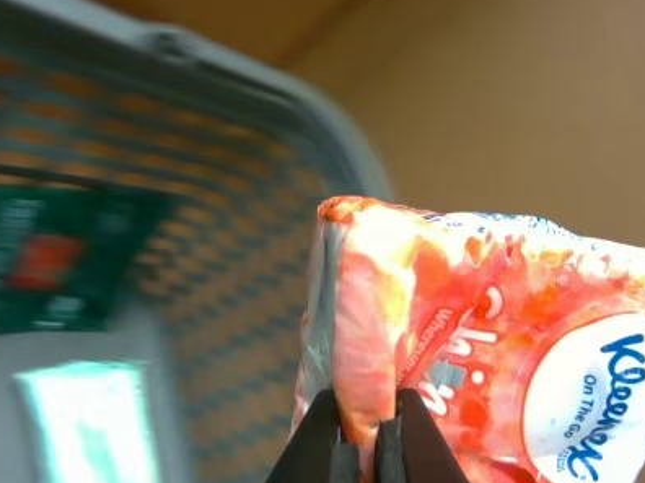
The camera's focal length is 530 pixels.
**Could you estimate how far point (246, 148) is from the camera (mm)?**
approximately 370 millimetres

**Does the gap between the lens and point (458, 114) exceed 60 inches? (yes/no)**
no

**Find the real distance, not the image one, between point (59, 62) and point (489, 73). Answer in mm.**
approximately 476 millimetres

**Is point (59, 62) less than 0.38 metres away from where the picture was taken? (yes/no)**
yes

